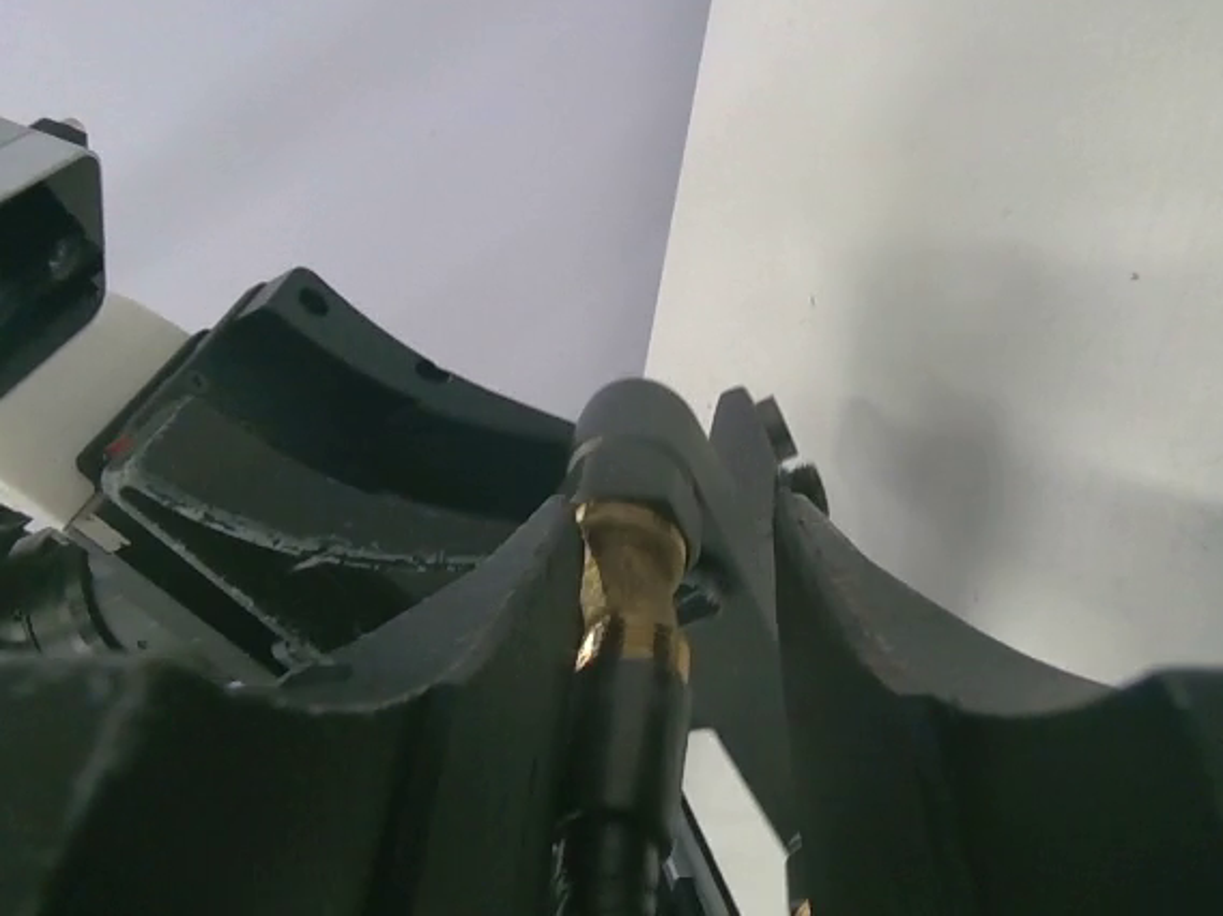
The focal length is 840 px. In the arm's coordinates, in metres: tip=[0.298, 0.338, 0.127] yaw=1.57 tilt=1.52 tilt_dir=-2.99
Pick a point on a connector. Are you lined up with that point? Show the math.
Connector: pixel (628, 583)
Spot straight below the gripper: (1184, 575)
Offset right in the image ≈ -0.002 m
Offset up in the image ≈ -0.014 m
Image right, in the arm's axes = (cos(yaw), sin(yaw)) = (cos(1.57), sin(1.57)) = (0.001, 1.000)
Image up, in the arm's axes = (-sin(yaw), cos(yaw)) = (-1.000, 0.001)
Move = offset right * image right + offset up * image up = -0.002 * (0.001, 1.000) + (-0.014) * (-1.000, 0.001) = (0.014, -0.002) m
Target = tip + move = (0.298, 0.338) + (0.014, -0.002) = (0.312, 0.336) m
Distance to move = sqrt(0.014^2 + (-0.002)^2) = 0.014 m
Lined up (within 0.02 m)? 0.014 < 0.02, so yes
